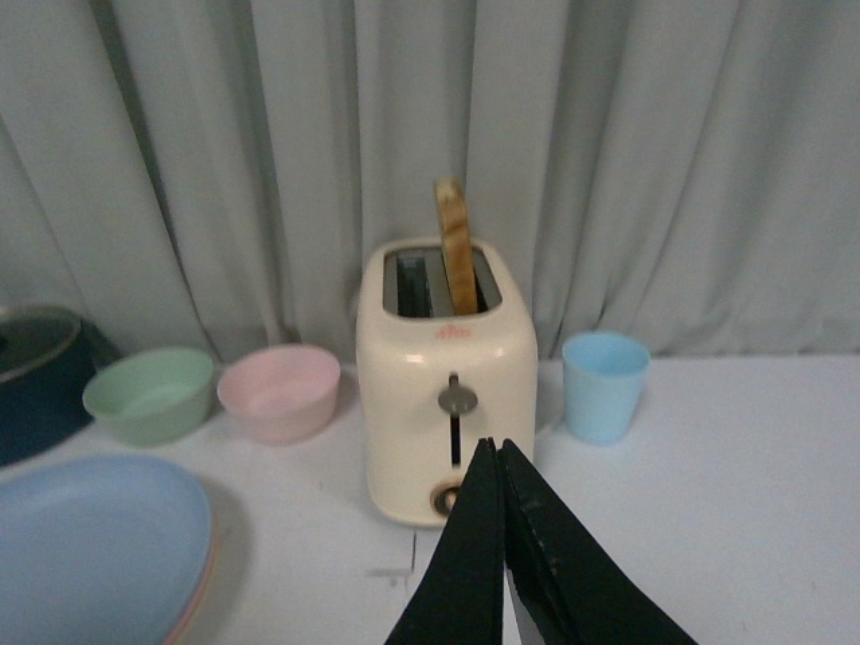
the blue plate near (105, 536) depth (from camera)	0.40 meters
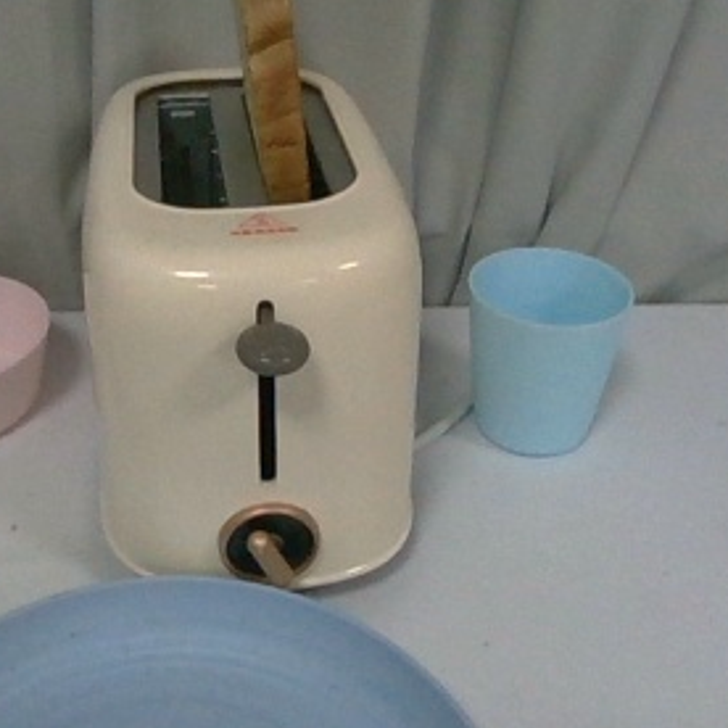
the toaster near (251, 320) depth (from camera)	0.36 meters
